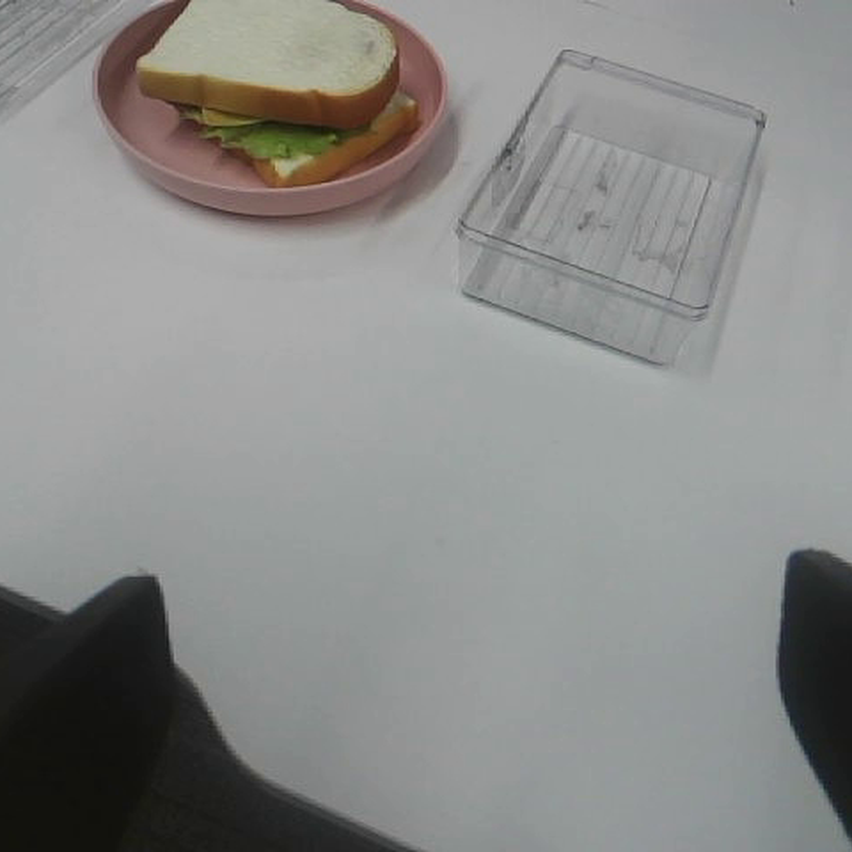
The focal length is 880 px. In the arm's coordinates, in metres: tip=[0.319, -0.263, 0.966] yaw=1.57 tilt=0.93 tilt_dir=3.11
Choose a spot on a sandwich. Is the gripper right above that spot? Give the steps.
Sandwich: pixel (283, 80)
Spot straight below the gripper: (422, 835)
Gap right in the picture ≈ -0.082 m
Gap up in the picture ≈ 0.367 m
Picture right, in the arm's axes = (cos(yaw), sin(yaw)) = (cos(1.57), sin(1.57)) = (0.001, 1.000)
Picture up, in the arm's axes = (-sin(yaw), cos(yaw)) = (-1.000, 0.001)
Move = gap right × picture right + gap up × picture up = -0.082 × (0.001, 1.000) + 0.367 × (-1.000, 0.001) = (-0.367, -0.082) m
Goal = tip + move = (0.319, -0.263) + (-0.367, -0.082) = (-0.048, -0.345) m
Distance to move = √((-0.367)² + (-0.082)²) = 0.376 m
Lined up (within 0.02 m)? 0.376 ≥ 0.02, so no
